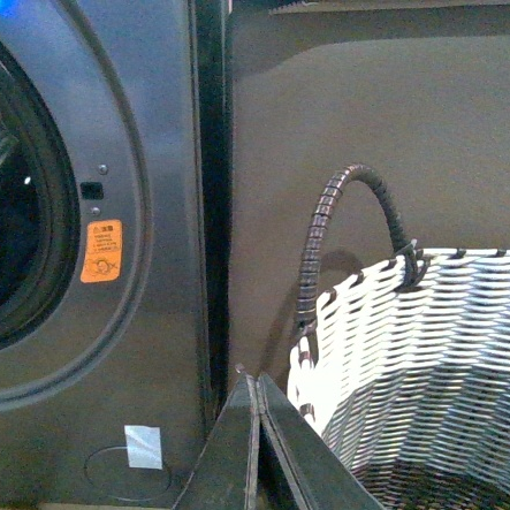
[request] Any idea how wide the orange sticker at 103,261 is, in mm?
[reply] 34 millimeters
